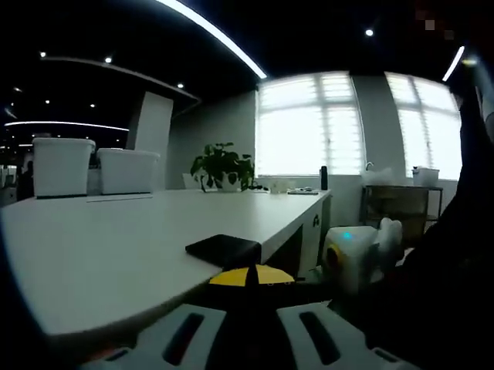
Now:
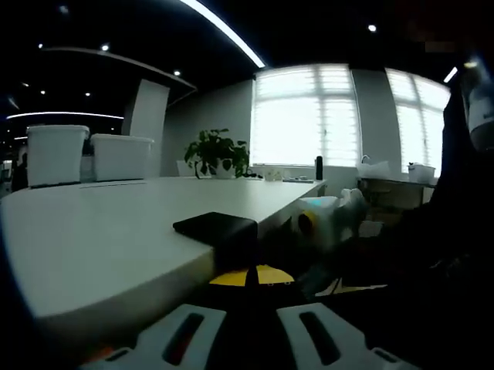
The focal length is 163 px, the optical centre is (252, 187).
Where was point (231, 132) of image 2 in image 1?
[236, 145]
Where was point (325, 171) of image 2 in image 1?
[329, 180]
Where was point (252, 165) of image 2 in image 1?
[257, 176]
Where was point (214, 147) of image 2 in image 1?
[219, 161]
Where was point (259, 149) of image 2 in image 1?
[264, 161]
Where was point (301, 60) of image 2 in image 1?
[303, 68]
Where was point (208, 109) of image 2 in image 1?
[212, 121]
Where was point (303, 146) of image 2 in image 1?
[307, 155]
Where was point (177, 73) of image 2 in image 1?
[180, 86]
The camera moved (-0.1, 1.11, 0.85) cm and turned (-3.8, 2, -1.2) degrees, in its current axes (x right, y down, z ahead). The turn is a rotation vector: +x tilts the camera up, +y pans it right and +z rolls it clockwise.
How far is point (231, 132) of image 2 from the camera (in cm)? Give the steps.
Match in image 1: (236, 145)
Lens distortion: small
Corrected for the turn = (236, 145) rotated by (3.8, -2, 1.2) degrees = (231, 133)
Disparity in y = 133 − 132 = 1 px, too small to triangulate
Estimated depth ≈ 279.4 cm
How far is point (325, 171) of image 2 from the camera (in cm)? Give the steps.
Match in image 1: (329, 180)
Lens distortion: too large to triangulate
Estimated depth ≈ 208.2 cm
